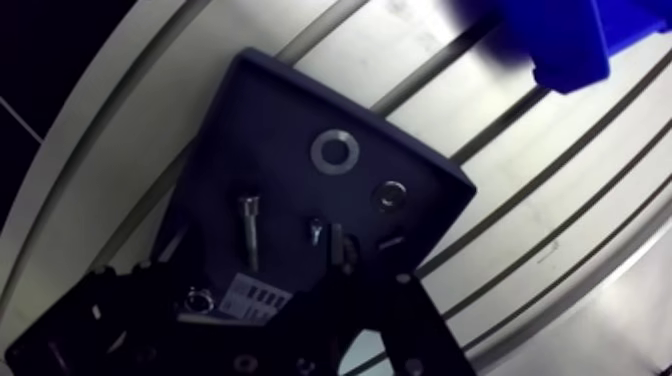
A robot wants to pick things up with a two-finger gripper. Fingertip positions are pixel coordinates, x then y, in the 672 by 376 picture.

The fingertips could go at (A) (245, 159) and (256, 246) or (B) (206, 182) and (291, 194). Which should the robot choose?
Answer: B

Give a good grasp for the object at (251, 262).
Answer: [[224, 227], [279, 231]]

